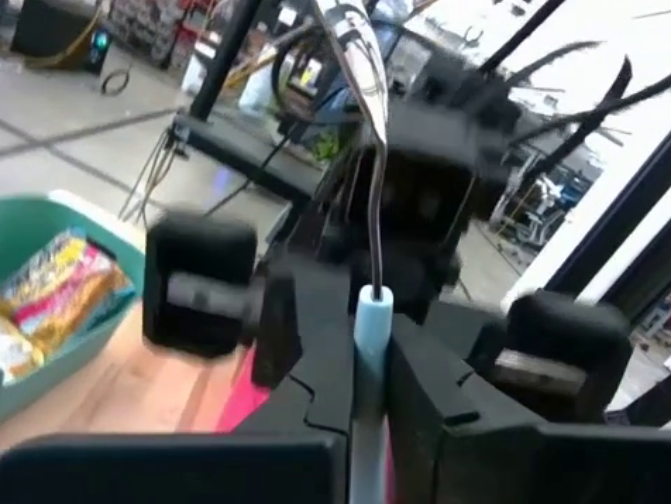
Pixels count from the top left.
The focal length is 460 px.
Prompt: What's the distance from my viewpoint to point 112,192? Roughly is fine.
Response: ~108 inches

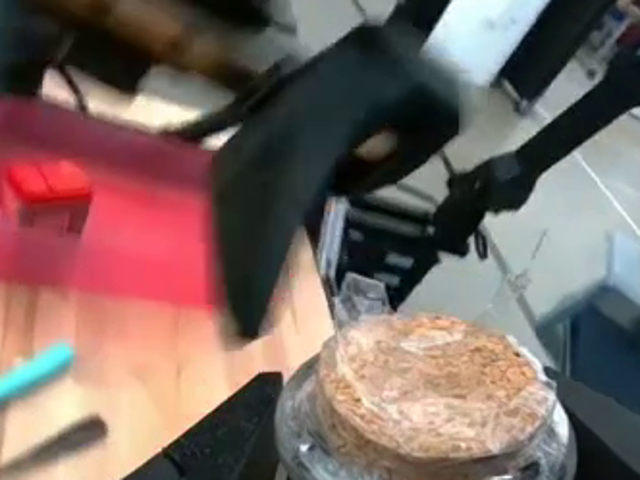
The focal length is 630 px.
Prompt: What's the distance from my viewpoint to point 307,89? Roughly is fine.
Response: ~6 inches

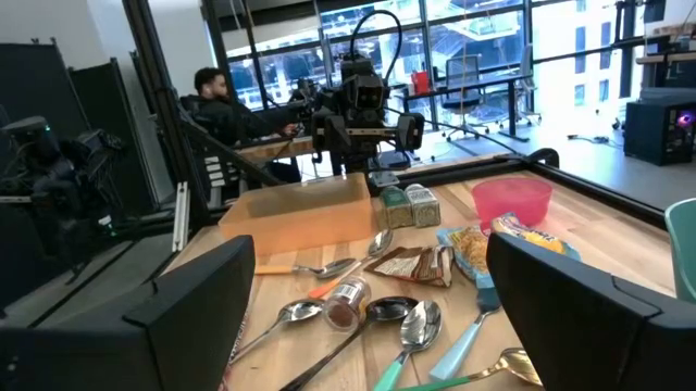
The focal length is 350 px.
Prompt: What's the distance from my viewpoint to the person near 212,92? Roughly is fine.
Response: ~81 inches

